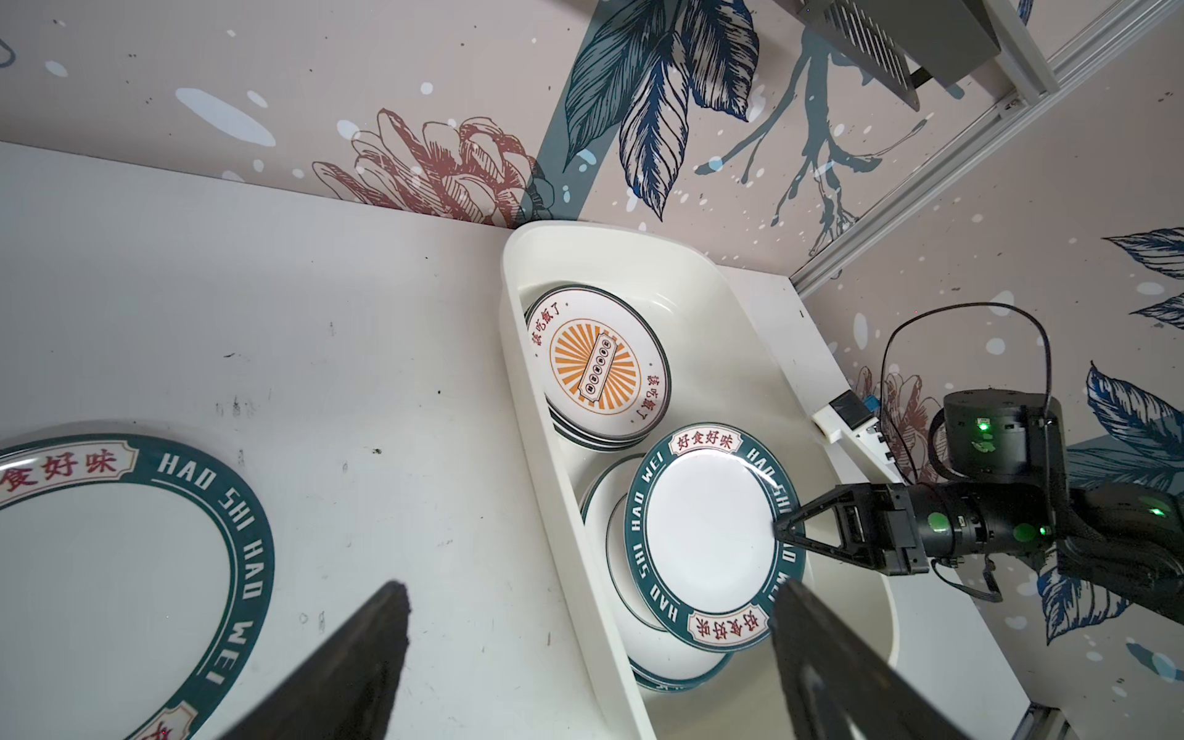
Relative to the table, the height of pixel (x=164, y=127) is 0.027 m.
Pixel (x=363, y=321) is 0.000 m above the table.
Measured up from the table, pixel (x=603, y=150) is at 0.116 m.
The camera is 0.349 m above the table.
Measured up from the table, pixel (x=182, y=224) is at 0.000 m.
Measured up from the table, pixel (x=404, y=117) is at 0.088 m.
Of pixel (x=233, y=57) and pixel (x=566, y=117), pixel (x=566, y=117) is higher.
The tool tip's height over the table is 0.255 m.
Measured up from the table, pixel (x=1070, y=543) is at 0.230 m.
